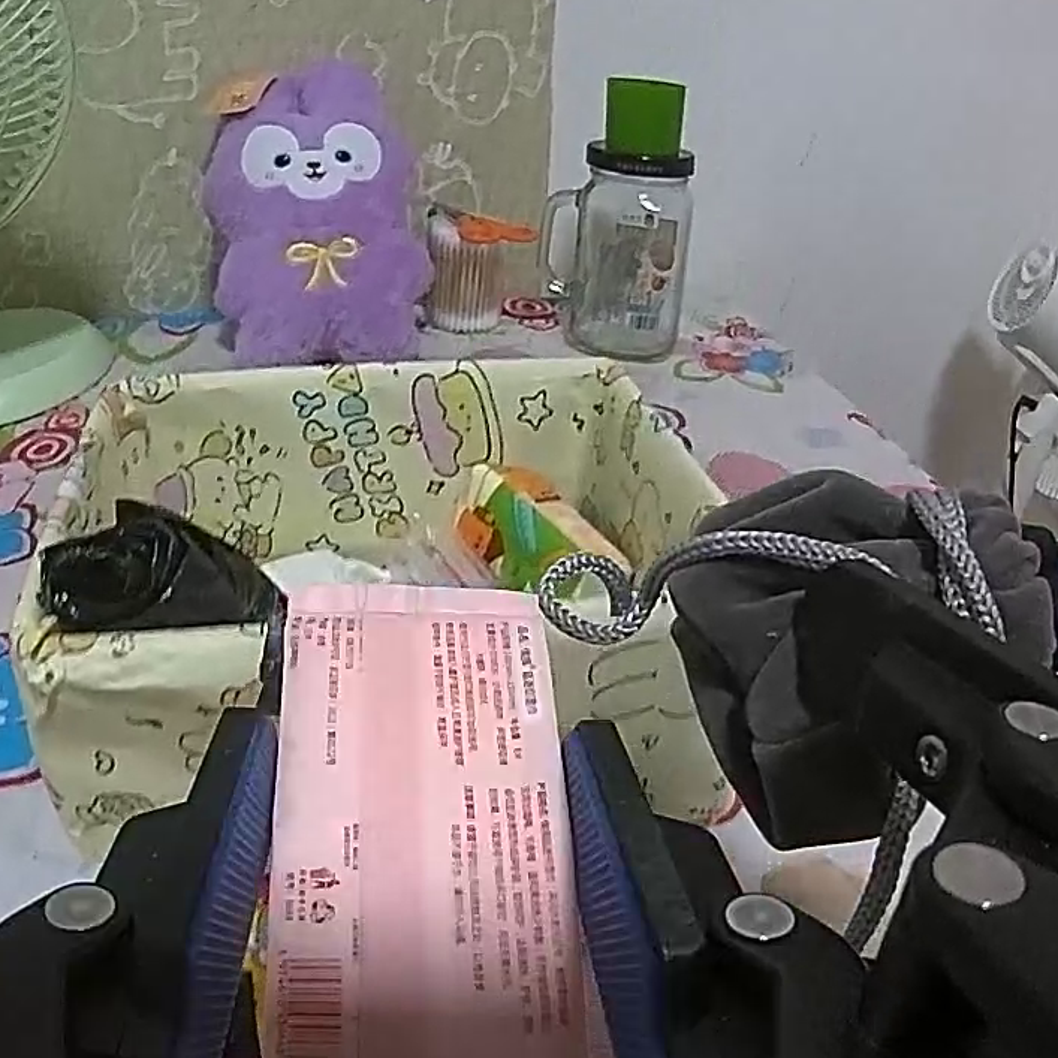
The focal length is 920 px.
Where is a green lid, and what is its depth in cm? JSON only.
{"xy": [644, 118], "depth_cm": 53.5}
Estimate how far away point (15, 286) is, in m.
0.66
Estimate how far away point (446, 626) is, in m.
0.14
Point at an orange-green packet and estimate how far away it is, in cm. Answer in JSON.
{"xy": [523, 526], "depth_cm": 31.9}
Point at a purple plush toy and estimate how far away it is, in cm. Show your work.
Position in the image: (313, 234)
Endpoints: (213, 226), (418, 202)
Size in the image = sqrt((418 - 213)**2 + (226 - 202)**2) = 206 px
True size ~ 13.6 cm
Depth = focal length * true size / size in the image = 920 * 13.6 / 206 = 60.7 cm
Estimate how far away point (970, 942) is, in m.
0.04
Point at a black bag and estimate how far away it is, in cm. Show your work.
Position in the image: (148, 570)
Endpoints: (156, 506), (161, 629)
Size in the image = sqrt((161 - 156)**2 + (629 - 506)**2) = 123 px
True size ~ 2.9 cm
Depth = focal length * true size / size in the image = 920 * 2.9 / 123 = 21.7 cm
